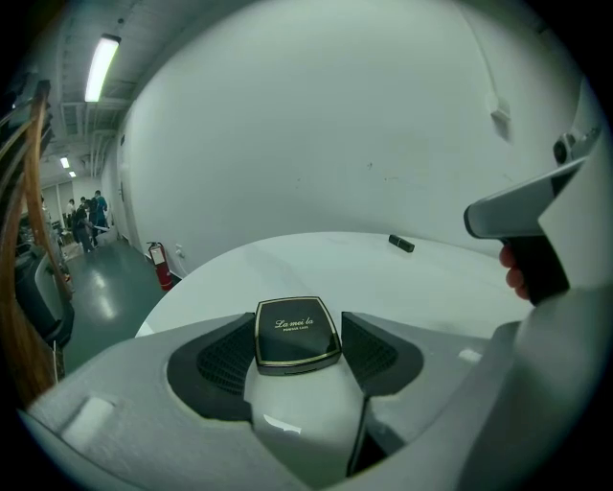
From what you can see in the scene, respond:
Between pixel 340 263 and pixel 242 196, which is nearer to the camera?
pixel 340 263

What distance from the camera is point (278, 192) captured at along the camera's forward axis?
534 millimetres

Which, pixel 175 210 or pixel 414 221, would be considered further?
pixel 175 210

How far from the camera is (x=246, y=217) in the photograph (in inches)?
24.10

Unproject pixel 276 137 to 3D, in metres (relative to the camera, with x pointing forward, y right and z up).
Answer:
(0.466, -0.108, 0.397)

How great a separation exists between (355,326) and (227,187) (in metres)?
0.72

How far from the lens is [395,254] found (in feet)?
0.98

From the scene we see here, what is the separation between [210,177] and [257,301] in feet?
2.41

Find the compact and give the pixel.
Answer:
[296,333]

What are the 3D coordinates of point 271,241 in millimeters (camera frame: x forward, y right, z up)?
(318, -75, 5)

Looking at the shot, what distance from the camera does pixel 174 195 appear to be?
29.30 inches

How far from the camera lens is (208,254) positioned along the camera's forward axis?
0.78m

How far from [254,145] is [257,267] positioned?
0.53 meters

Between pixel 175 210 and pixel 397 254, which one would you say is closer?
pixel 397 254

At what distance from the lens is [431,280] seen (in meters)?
0.21

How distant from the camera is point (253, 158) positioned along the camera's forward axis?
1.702 ft

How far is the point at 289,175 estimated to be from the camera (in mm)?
501

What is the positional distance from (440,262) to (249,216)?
2.227 feet
